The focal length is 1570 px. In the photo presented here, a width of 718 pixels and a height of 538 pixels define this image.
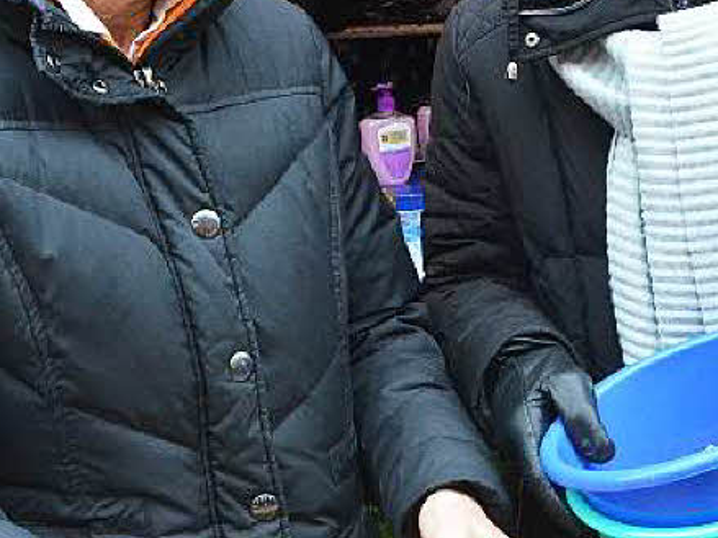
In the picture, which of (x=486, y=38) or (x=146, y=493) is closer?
(x=146, y=493)

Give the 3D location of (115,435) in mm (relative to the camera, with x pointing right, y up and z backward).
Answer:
(-239, -163, -1546)

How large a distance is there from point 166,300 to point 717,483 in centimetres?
57

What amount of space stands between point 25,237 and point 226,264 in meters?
0.21

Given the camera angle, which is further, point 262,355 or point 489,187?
point 489,187

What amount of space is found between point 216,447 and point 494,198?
1.80ft

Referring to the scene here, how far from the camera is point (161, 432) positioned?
1564mm

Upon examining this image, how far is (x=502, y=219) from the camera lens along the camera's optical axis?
77.0 inches

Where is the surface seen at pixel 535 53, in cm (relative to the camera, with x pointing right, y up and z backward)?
(21, 25, -181)

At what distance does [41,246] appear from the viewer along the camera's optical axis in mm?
1495

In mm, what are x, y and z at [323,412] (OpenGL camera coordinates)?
(-38, -153, -1676)

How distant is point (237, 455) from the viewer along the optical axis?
1597mm

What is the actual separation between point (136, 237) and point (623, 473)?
1.72 feet

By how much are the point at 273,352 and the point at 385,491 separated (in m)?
0.20

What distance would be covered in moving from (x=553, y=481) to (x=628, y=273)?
293 millimetres

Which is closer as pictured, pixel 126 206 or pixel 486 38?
pixel 126 206

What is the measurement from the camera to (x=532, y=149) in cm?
187

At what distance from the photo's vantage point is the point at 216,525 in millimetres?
1598

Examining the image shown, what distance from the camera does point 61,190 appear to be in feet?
4.98

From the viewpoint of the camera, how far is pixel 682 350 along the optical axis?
172 centimetres

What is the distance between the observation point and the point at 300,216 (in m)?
1.66
